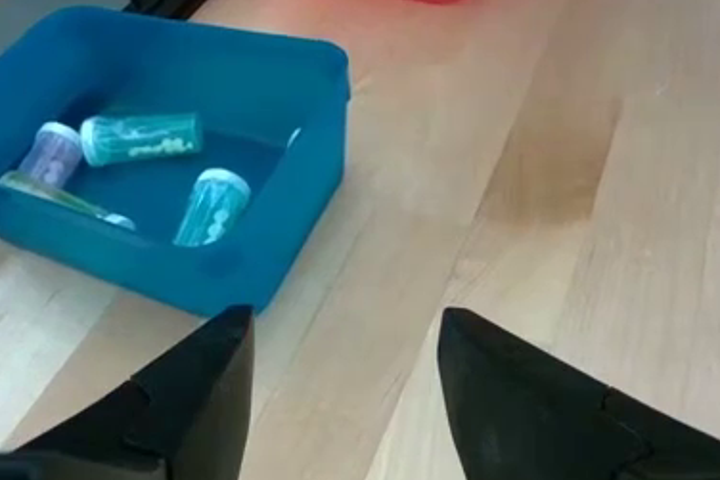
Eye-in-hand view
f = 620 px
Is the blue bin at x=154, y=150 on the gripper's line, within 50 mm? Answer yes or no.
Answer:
no
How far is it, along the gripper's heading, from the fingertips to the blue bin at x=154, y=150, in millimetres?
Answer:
238 mm
